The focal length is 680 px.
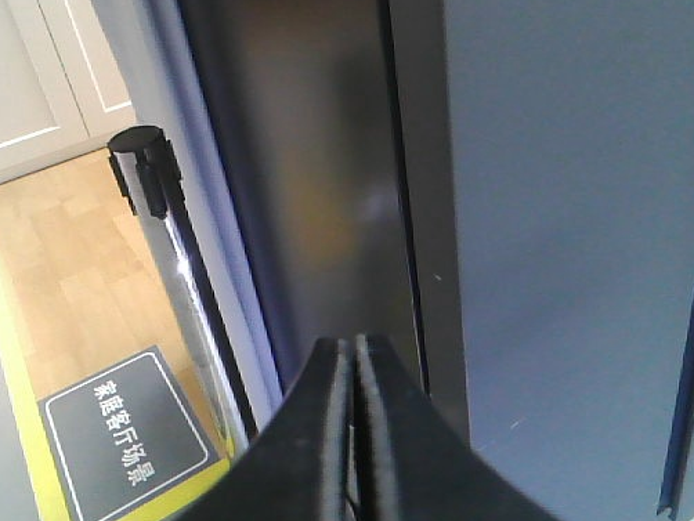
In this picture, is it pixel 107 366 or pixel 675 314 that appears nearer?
pixel 675 314

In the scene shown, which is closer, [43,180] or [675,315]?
[675,315]

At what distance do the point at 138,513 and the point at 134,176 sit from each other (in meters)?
0.901

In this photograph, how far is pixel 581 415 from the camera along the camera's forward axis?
84.4 centimetres

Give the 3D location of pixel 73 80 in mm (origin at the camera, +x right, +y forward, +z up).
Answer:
(-1112, 2761, 734)

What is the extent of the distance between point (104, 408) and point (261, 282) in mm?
684

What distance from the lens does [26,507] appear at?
1.497 metres

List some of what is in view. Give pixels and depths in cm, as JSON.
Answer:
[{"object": "door", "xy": [574, 184], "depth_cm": 63.3}]

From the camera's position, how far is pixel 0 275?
2230 mm

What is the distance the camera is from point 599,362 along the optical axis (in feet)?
2.656

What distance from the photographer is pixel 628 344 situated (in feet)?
2.724

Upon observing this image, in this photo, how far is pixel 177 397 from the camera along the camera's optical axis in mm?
1685

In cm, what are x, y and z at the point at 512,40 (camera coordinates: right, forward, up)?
(12.6, 51.1, 16.7)

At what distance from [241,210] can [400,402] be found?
3.580 ft

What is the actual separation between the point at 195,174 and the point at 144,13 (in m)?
0.257

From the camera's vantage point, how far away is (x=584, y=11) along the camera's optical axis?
53.8 cm

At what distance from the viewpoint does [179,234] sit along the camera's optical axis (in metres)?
0.873

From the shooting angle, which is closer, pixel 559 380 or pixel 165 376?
pixel 559 380
